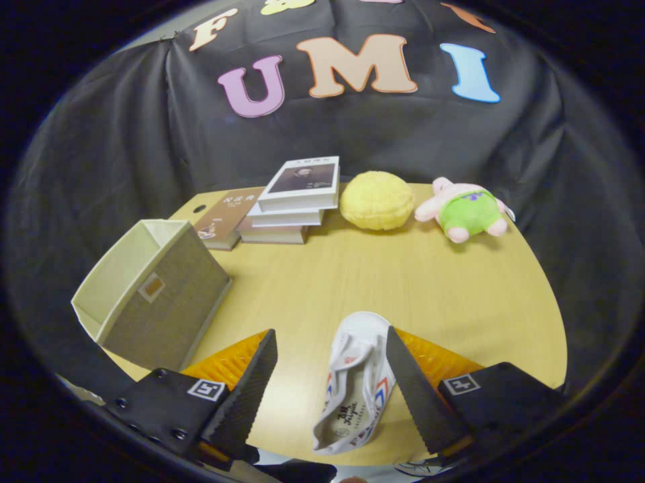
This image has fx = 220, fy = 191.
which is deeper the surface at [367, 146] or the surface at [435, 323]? The surface at [367, 146] lies farther out.
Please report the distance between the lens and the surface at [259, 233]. The depth is 490 mm.
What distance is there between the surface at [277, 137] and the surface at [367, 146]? roughly 348 mm
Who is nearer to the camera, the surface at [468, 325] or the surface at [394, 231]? It looks like the surface at [468, 325] is nearer.
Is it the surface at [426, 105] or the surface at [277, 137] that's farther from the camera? That would be the surface at [277, 137].
